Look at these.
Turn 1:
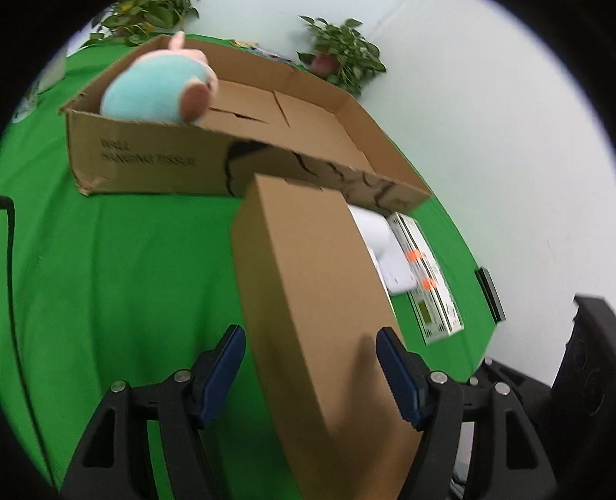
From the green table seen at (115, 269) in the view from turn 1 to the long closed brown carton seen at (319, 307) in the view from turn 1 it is 0.129 m.
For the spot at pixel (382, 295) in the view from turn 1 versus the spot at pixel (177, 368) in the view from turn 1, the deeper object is the spot at pixel (382, 295) in the view from turn 1.
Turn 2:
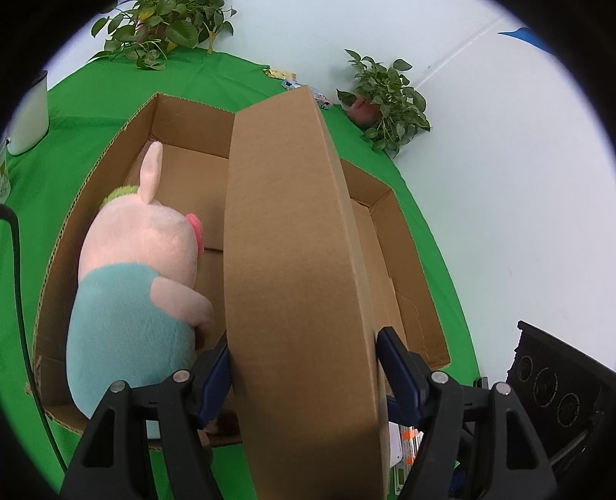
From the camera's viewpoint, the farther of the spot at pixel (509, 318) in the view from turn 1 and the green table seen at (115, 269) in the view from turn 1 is the spot at pixel (509, 318) in the view from turn 1.
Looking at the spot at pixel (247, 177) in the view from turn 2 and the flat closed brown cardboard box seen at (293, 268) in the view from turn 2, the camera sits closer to the flat closed brown cardboard box seen at (293, 268) in the view from turn 2.
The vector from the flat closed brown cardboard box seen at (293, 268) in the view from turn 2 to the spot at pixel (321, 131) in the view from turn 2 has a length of 0.084 m.
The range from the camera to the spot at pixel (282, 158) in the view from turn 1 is 0.168 m.
